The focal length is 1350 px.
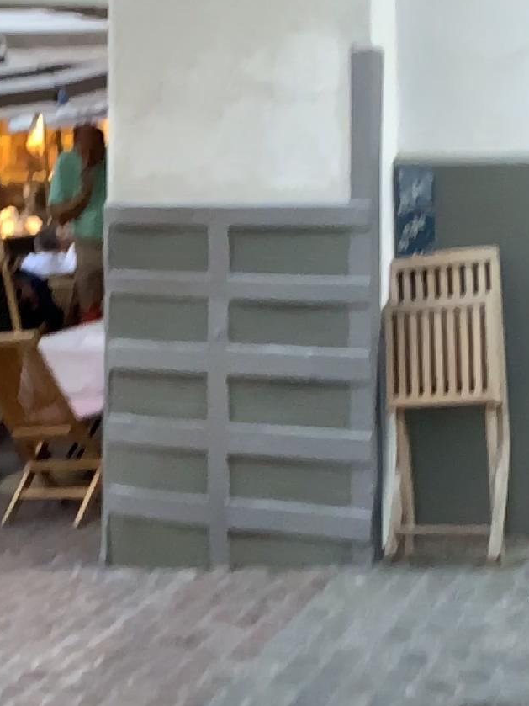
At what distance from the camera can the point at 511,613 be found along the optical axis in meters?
4.06

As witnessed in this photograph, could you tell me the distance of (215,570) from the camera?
492cm

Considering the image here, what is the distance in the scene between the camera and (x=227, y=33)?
4.70 metres

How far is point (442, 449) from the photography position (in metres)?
4.60

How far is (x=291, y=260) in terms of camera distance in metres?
4.67

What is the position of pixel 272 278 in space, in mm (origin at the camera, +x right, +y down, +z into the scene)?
(27, -257, 4706)

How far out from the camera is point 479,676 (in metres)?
3.66

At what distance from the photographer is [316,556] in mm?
4748

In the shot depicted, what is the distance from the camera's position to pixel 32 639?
458 cm

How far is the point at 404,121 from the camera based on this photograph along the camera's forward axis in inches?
182
